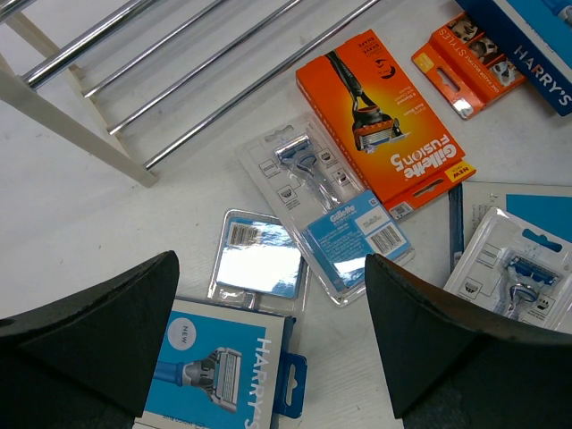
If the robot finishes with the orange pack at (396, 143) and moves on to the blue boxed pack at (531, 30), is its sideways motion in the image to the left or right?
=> Right.
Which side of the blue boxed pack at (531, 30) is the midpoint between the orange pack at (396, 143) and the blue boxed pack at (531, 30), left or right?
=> Left.
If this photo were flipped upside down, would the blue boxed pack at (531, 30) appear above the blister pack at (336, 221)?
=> No.
